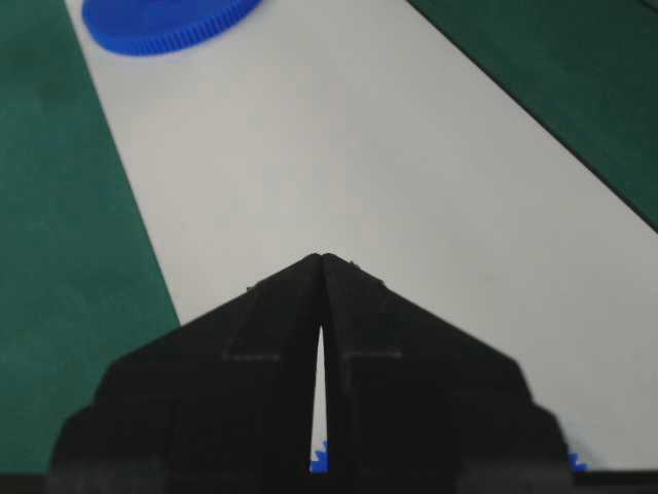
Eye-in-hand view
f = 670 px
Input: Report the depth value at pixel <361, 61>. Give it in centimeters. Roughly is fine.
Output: 43
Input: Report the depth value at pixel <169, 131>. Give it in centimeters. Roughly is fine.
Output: 45
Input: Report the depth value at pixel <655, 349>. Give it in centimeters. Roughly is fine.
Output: 27
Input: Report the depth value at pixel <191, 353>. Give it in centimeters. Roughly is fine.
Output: 9
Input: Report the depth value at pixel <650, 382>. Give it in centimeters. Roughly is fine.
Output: 26
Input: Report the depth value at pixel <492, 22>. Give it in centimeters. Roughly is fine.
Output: 41
